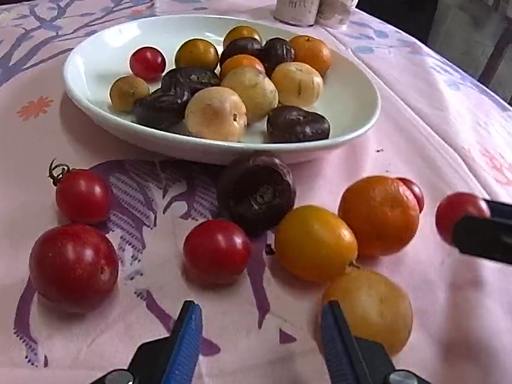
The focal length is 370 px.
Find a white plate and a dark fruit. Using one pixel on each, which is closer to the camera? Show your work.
White plate: pixel (350, 102), depth: about 29.6 cm
Dark fruit: pixel (287, 123), depth: about 22.8 cm
Comparison: 22.8 < 29.6
Answer: dark fruit
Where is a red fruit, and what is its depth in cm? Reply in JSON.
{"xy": [73, 263], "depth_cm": 12.9}
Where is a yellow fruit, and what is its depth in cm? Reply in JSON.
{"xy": [376, 306], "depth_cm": 14.3}
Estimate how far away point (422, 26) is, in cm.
139.3
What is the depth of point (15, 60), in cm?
30.1
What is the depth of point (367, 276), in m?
0.15
